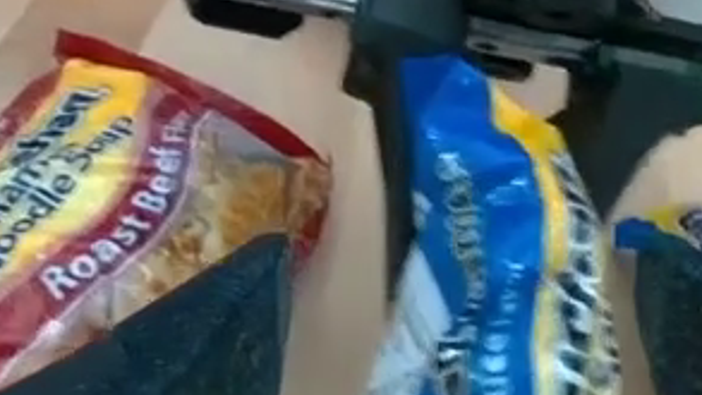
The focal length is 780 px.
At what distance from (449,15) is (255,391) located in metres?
0.116

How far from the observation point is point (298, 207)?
0.850 feet

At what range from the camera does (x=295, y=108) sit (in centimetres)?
31.4

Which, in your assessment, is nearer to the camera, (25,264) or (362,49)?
(362,49)

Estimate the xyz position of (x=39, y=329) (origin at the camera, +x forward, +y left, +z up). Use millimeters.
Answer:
(209, 81, -34)

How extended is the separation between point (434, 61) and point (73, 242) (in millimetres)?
115

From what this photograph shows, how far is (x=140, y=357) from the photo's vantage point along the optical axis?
0.235 ft

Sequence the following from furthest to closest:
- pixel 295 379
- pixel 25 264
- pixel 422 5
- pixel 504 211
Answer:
pixel 295 379 → pixel 25 264 → pixel 422 5 → pixel 504 211

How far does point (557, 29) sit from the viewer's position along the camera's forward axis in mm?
190

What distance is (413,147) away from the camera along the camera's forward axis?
0.167m

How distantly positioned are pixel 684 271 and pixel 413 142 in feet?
0.271

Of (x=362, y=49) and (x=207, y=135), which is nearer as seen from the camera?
(x=362, y=49)

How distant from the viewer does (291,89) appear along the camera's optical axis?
32.0 centimetres

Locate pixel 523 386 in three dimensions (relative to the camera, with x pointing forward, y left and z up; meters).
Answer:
(0.131, -0.029, -0.031)

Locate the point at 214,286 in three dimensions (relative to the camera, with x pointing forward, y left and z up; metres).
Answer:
(0.089, 0.015, -0.010)

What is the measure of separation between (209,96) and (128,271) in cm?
7.9

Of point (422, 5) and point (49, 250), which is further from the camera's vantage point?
point (49, 250)

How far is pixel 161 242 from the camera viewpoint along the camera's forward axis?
227mm

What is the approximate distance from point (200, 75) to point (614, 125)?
0.180 m

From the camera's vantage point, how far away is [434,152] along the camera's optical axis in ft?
0.524

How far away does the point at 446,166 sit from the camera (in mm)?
157

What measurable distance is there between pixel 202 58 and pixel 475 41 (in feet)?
0.489

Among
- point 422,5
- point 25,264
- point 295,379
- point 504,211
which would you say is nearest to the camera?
point 504,211
